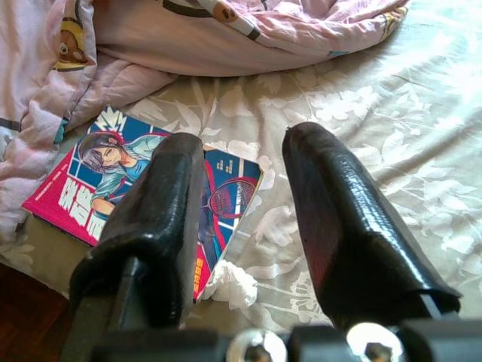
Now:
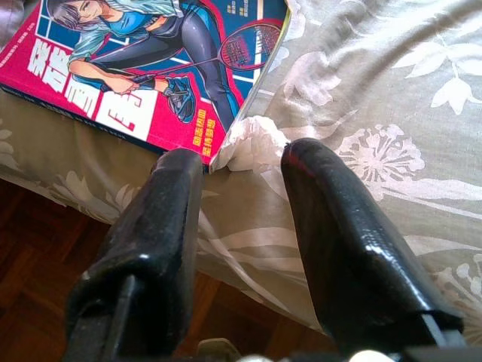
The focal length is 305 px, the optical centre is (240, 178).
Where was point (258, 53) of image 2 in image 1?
[238, 204]
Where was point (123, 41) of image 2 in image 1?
hidden
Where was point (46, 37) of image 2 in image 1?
[75, 176]
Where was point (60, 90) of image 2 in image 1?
[83, 224]
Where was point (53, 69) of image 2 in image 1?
[78, 205]
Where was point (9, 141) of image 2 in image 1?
[30, 254]
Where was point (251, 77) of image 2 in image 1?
[232, 225]
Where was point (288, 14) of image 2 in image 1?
[262, 175]
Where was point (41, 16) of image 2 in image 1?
[73, 158]
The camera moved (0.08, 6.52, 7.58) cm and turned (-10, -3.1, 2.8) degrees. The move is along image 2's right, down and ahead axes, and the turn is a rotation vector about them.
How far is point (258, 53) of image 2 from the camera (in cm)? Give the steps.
In image 1: (238, 204)
Lens distortion: small
Corrected for the turn = (238, 204) rotated by (10, 3.1, -2.8) degrees = (255, 150)
Parallax in y = 150 - 53 = 97 px
Pixels from centre = 150 - 178 = -28 px
Depth = (focal length · move down - pixels from centre · move ahead) / parallax = (305 · 6.52 - (-28) · 7.58) / 97 = (1988.6 - (-212.24)) / 97 = 2200.84 / 97 = 22.7 cm
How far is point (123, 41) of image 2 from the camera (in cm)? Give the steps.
In image 1: hidden, so can't triangulate
Depth by eye ≈ 23.9 cm
